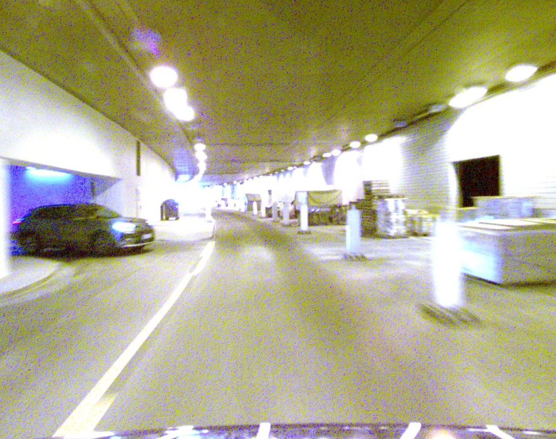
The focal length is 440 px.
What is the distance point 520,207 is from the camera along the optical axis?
10594 millimetres

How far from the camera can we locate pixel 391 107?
46.6ft

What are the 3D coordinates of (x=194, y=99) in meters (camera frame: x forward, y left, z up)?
(12.00, 2.33, 3.33)

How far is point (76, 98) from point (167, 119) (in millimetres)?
4088

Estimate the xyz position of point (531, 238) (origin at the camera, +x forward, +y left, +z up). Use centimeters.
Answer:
(688, -383, -27)

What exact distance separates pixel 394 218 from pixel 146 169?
1329 centimetres

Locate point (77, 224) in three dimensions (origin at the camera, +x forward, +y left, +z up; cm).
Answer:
(1244, 573, -11)

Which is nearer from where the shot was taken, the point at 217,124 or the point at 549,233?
the point at 549,233

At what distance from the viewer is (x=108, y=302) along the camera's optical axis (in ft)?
24.3

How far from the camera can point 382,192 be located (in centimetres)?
1709

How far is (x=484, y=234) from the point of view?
24.4 feet

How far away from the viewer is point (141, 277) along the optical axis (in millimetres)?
9637

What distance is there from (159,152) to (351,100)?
15598 millimetres

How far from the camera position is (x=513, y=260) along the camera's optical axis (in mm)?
6880

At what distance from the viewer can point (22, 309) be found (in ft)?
23.4

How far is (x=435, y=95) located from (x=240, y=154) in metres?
17.2

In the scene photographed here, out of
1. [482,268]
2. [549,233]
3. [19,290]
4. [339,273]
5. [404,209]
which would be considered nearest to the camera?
[549,233]

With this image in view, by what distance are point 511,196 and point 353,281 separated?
6071mm

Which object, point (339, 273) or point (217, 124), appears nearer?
point (339, 273)

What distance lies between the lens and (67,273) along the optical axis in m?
10.5

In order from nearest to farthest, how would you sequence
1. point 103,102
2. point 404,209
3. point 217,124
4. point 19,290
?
point 19,290, point 103,102, point 404,209, point 217,124

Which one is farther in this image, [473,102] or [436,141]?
[436,141]

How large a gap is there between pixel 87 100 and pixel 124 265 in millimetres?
4545
